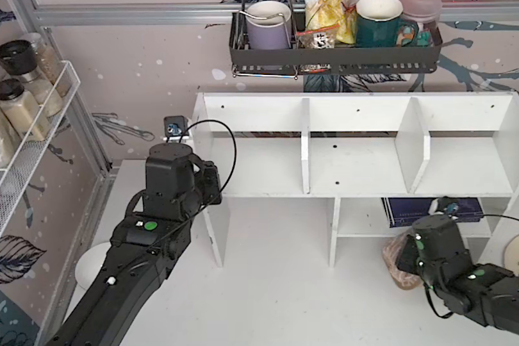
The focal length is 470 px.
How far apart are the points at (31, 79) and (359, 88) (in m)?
0.71
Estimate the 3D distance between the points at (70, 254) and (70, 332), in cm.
71.9
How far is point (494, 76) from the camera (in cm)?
112.7
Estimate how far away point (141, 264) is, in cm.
53.8
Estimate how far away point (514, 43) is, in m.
1.06
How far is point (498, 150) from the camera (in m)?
0.90
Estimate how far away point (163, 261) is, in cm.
56.4
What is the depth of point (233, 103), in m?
0.86
